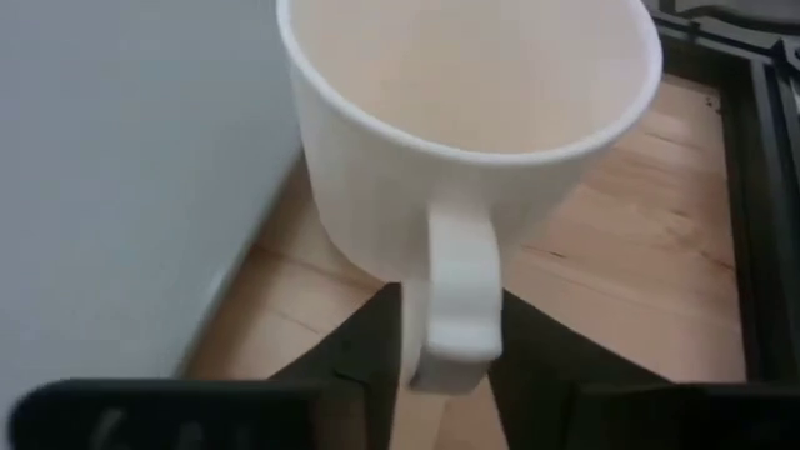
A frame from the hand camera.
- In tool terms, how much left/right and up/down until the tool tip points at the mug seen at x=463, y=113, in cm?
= right: 1.2 and up: 4.2
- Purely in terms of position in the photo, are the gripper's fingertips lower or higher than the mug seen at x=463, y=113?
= lower
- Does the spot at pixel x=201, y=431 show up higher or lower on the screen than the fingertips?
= lower
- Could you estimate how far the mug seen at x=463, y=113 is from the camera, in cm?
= 15.4
